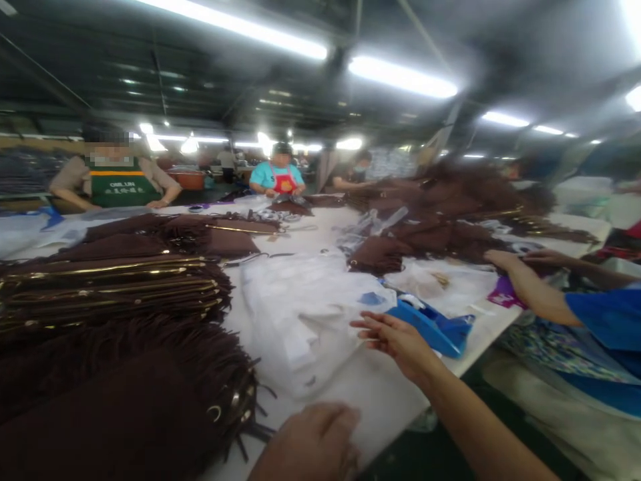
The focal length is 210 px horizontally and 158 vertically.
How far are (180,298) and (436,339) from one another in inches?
21.17

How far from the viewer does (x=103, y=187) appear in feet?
4.124

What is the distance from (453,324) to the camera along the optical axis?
0.421 m

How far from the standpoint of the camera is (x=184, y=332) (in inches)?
13.40

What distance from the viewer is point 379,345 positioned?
1.228 ft

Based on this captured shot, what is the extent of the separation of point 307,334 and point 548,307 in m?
0.609

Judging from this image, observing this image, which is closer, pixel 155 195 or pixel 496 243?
pixel 496 243

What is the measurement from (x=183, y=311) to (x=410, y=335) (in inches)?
16.81

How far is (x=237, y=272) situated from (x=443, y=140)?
2392 millimetres

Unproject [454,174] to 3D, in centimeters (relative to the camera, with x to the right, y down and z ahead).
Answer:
(124.6, -82.3, 209.0)

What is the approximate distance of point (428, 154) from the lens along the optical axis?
2.088 metres

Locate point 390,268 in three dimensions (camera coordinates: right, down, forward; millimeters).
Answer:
(219, 116, 678)

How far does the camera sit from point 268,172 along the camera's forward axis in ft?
6.347

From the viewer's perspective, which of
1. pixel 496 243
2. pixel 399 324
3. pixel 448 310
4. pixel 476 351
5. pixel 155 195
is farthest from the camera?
pixel 155 195

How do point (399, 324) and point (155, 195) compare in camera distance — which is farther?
point (155, 195)

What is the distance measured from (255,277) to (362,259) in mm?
362

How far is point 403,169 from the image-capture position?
463.1 centimetres

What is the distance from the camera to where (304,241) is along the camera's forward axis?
92.8 centimetres

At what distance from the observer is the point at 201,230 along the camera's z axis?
0.834 m

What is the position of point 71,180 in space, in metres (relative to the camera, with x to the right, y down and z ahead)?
(-1.548, -0.495, 1.182)

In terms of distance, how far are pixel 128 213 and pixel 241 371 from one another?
1401mm

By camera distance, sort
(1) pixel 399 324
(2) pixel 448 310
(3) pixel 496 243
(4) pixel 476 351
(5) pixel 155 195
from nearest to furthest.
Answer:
(1) pixel 399 324, (4) pixel 476 351, (2) pixel 448 310, (3) pixel 496 243, (5) pixel 155 195
